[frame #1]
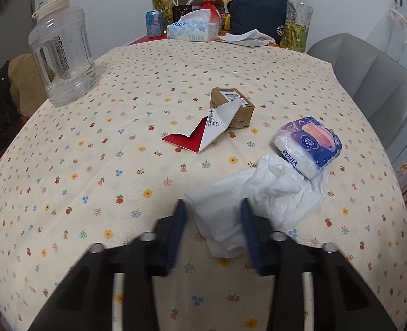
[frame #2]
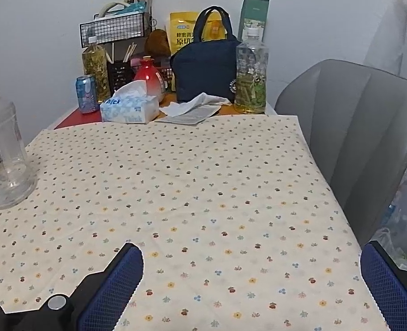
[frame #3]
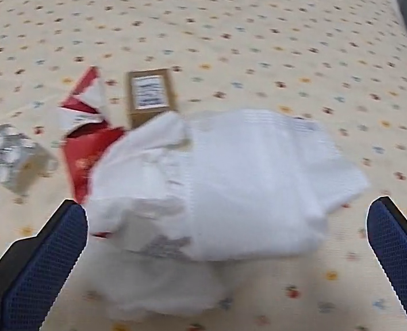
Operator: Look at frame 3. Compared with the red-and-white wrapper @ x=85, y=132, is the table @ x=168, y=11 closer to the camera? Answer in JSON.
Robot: {"value": false}
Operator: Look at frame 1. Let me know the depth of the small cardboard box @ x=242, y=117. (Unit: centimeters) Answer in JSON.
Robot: {"value_cm": 17.2}
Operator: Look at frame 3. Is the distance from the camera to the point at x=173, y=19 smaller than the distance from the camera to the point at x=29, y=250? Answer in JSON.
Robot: {"value": false}
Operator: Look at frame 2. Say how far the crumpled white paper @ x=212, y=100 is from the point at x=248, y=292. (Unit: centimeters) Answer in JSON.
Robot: {"value_cm": 60.5}
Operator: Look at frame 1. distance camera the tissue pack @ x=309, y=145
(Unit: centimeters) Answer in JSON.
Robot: {"value_cm": 13.9}
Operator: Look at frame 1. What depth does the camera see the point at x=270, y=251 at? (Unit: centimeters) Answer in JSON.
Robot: {"value_cm": 7.1}
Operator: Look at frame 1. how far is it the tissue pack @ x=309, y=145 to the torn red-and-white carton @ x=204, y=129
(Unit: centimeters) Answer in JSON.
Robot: {"value_cm": 9.8}
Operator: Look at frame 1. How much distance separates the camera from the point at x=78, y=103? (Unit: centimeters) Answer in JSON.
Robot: {"value_cm": 23.7}
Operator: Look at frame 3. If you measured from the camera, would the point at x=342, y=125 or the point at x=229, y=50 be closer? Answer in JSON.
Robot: {"value": "point at x=342, y=125"}
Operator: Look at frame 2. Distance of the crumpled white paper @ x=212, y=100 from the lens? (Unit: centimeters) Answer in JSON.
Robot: {"value_cm": 77.6}
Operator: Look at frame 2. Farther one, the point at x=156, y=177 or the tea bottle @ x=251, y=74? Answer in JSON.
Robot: {"value": "tea bottle @ x=251, y=74"}
